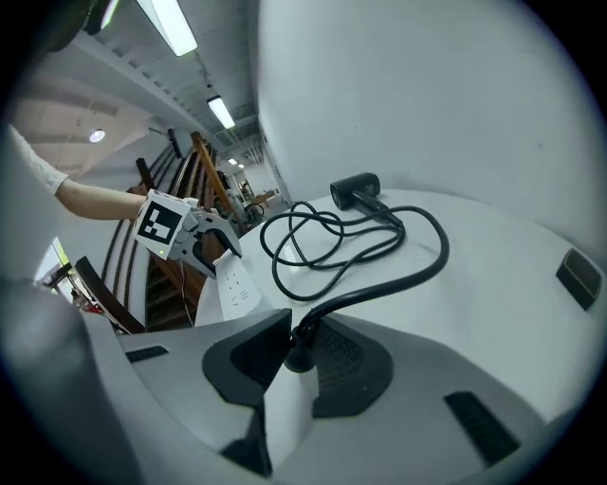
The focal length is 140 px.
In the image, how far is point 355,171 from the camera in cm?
56.5

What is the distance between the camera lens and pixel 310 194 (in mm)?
1450

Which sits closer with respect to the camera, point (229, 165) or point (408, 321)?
point (408, 321)

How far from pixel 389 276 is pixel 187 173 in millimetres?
2471

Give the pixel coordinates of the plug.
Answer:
(302,346)

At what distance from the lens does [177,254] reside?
202 mm

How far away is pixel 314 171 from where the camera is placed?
3.436 feet

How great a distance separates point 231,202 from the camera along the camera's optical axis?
271.7 cm

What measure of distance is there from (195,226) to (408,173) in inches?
20.16

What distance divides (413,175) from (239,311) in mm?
471

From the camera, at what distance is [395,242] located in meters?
0.180

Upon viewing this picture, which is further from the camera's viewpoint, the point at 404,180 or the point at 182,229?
the point at 404,180

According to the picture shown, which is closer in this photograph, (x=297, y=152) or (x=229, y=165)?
(x=297, y=152)

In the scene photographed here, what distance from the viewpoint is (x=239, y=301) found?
0.476 ft

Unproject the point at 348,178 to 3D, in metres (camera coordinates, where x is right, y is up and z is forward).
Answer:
(0.111, 0.153, 0.332)

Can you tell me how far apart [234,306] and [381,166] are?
53.1 centimetres

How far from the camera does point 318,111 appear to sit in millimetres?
564

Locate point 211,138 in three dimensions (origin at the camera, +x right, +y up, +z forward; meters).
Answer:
(-2.046, 2.262, 2.468)
